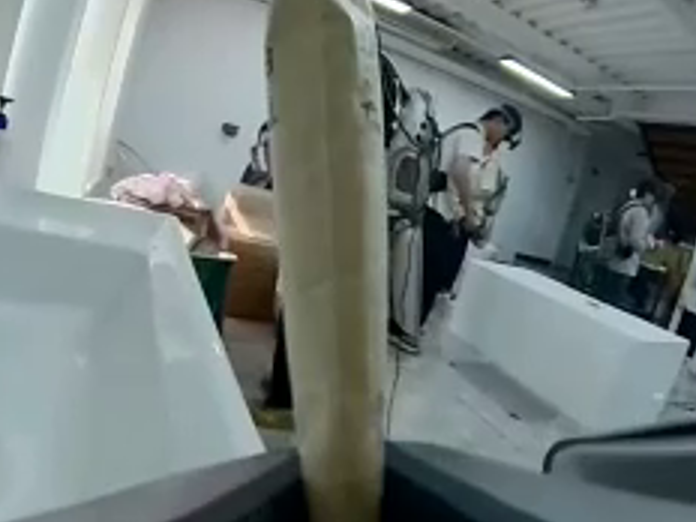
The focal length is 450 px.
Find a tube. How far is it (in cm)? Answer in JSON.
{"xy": [331, 265], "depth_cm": 9.2}
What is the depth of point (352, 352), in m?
0.09
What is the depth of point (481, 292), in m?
3.23
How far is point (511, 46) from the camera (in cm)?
424.8
